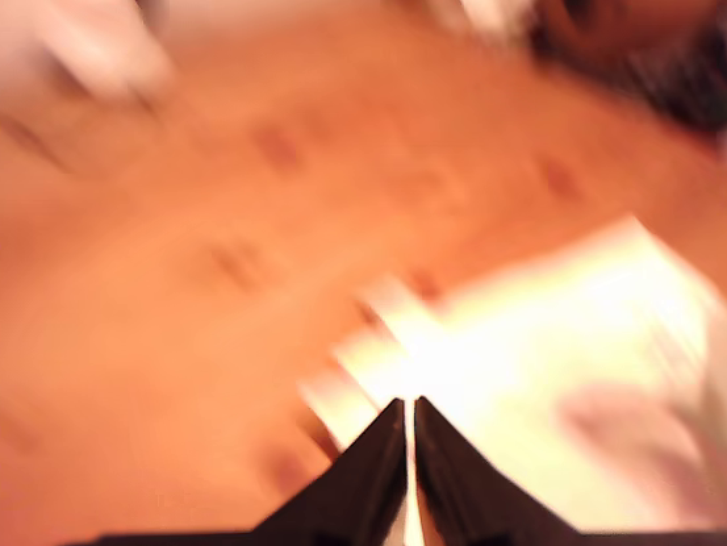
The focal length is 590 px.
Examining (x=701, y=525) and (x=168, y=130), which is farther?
(x=168, y=130)

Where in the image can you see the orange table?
(158, 292)

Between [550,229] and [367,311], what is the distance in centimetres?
15.4

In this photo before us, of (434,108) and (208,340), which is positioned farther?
(434,108)

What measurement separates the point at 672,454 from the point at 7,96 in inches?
19.55

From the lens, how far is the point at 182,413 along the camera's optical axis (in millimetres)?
281

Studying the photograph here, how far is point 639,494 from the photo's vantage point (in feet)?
0.894

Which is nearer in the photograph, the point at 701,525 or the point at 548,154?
the point at 701,525

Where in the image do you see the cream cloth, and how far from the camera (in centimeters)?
[551, 371], 31.8 centimeters

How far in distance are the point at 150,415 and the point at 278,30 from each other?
0.417 m

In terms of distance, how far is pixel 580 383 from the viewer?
0.314 metres

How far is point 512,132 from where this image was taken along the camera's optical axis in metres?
0.491

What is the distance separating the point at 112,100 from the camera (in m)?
0.463

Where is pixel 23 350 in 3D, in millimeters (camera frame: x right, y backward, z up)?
(-165, -299, -38)

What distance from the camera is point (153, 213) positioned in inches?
14.84

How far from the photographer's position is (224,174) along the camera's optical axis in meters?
0.412

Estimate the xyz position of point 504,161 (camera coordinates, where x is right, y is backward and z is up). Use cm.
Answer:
(10.9, -45.9, 8.7)

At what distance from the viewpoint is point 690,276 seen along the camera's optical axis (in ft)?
1.259

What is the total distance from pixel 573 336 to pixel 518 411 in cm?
6.7
